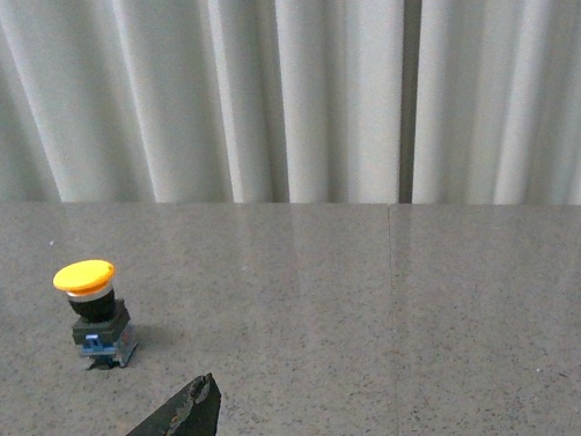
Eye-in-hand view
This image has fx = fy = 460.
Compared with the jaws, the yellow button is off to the left.
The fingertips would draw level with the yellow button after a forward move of 8 inches.
